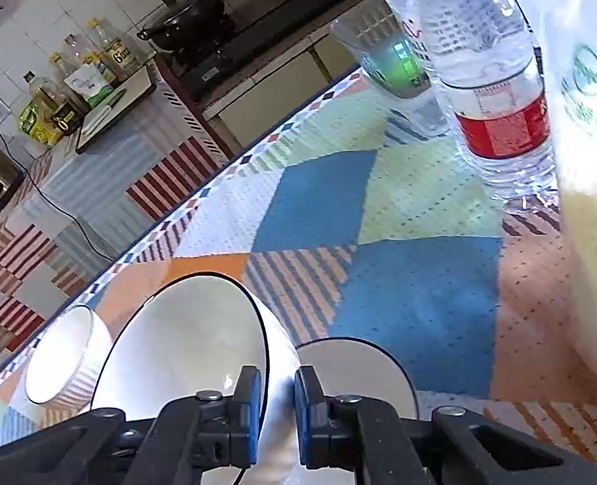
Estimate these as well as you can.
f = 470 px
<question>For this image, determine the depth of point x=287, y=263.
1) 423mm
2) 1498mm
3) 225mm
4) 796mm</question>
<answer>1</answer>
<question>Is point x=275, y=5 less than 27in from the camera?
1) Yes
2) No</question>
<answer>2</answer>
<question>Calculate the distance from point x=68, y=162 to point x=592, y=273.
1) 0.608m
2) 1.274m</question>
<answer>2</answer>
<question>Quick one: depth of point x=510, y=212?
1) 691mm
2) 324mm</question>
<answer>2</answer>
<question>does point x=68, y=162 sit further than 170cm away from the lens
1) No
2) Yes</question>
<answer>1</answer>
